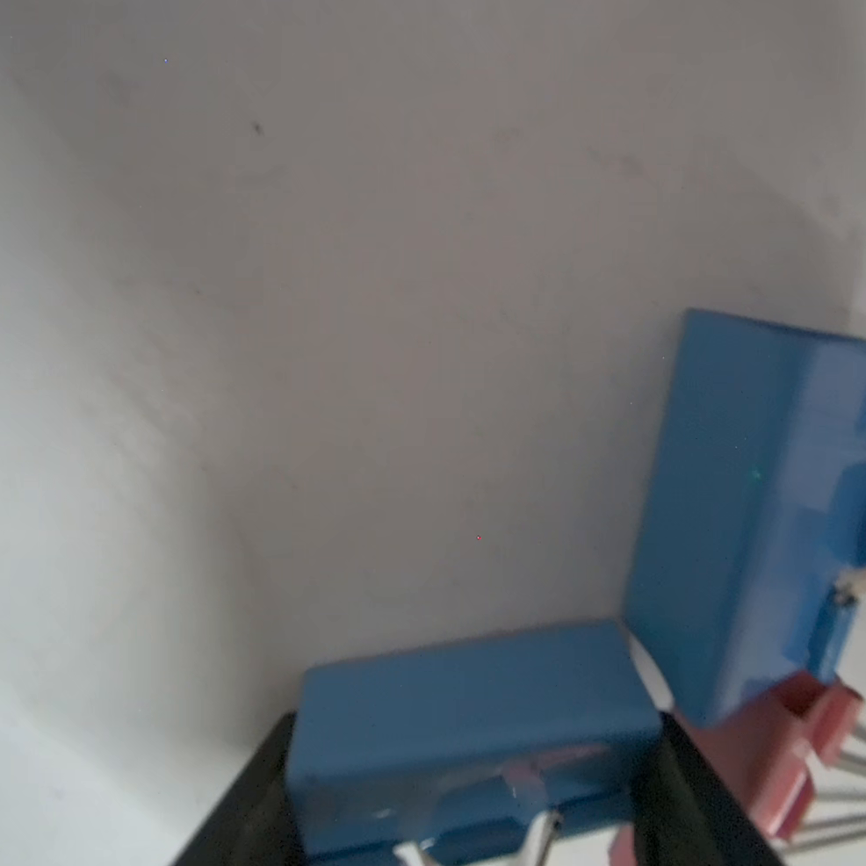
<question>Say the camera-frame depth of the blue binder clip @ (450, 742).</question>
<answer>8 cm</answer>
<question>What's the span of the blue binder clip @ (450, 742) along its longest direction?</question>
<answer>5 cm</answer>
